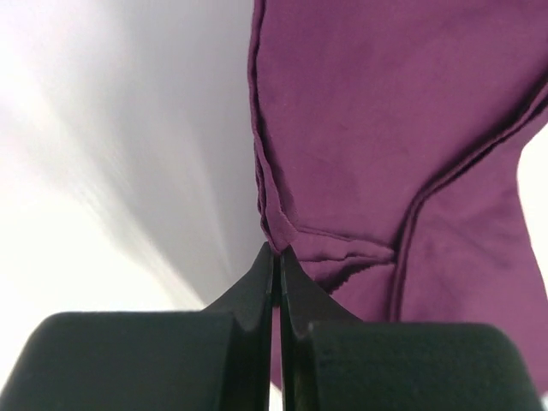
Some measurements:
Q: At what distance from the camera does the spot at (199, 381) appear, in centimetres? Reply in plain English.
A: Maybe 2.9 cm.
Q: Please compare the spot at (116, 304) and the spot at (348, 250) and say which is nearer to the camera. Reply in plain English.
A: the spot at (116, 304)
Q: Camera-to-spot at (112, 105) range, in centimetres? Reply in plain English.
A: 20.0 cm or so.
